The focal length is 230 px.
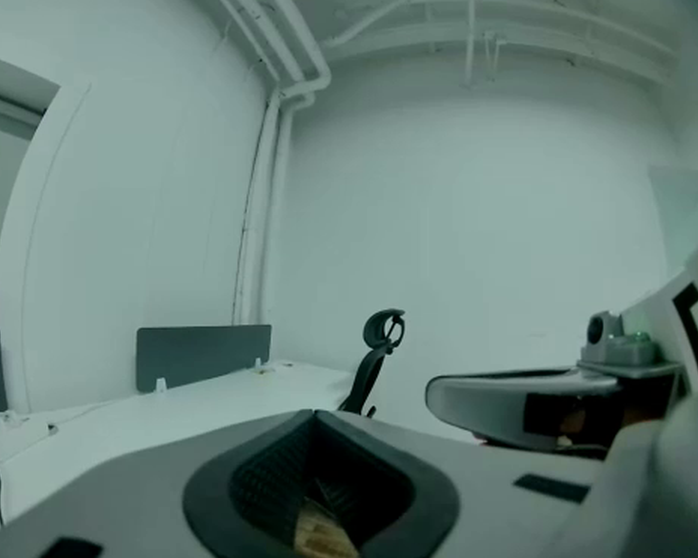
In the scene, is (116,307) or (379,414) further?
(379,414)

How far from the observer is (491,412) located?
10.1 centimetres

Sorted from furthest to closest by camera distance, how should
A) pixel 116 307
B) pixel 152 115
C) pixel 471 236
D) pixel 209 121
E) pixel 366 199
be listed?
pixel 366 199 > pixel 471 236 > pixel 209 121 > pixel 152 115 > pixel 116 307

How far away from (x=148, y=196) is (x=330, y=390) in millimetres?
1156

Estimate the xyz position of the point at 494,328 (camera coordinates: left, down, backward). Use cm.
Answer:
(-86.3, 27.5, -123.3)

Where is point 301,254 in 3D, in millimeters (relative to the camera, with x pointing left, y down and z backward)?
(315, -165, -1497)

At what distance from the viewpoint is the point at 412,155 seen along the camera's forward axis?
148.9cm

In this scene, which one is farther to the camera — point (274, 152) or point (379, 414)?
point (274, 152)

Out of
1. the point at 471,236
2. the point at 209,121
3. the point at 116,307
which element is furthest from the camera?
the point at 471,236

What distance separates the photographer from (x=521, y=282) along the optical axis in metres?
1.242

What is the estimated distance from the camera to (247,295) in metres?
1.179

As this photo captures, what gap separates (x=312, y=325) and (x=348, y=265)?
0.449m

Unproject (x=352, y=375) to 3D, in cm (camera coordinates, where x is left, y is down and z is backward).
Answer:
(-3.2, 56.5, -126.6)

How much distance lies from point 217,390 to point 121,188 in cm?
88.3

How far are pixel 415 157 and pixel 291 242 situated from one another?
1046mm

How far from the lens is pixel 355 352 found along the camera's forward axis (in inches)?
53.27

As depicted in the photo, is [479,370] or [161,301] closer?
[161,301]

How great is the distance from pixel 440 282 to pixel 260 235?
1.143 metres

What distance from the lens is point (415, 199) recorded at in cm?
143.5

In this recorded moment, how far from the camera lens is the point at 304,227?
5.011 feet

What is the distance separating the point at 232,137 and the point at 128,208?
2.574ft

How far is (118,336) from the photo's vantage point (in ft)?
1.802

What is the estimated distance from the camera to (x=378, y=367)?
1104mm
